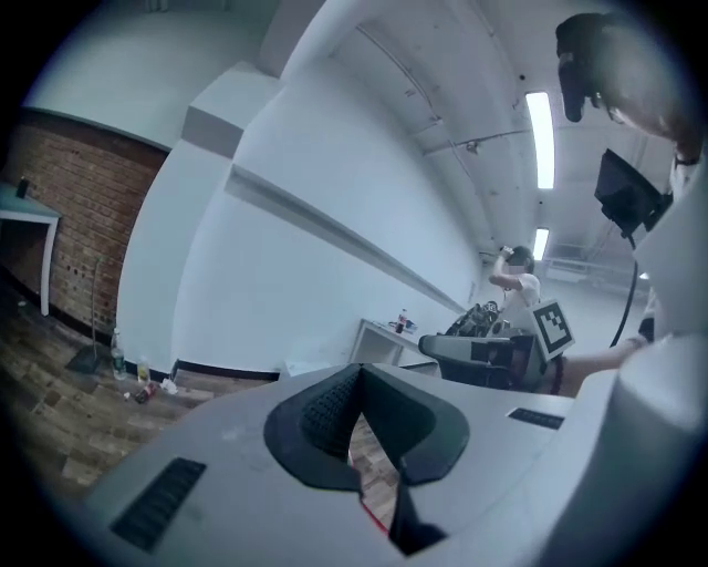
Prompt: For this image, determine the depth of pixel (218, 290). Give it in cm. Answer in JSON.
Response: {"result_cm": 96.3}

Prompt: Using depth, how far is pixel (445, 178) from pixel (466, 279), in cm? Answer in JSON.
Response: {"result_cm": 223.7}

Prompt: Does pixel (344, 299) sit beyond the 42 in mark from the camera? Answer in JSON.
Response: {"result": true}

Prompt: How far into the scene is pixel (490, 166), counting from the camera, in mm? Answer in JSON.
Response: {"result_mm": 1770}

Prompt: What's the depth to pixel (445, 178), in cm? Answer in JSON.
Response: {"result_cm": 220.7}

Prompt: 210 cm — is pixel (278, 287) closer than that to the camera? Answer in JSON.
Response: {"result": true}

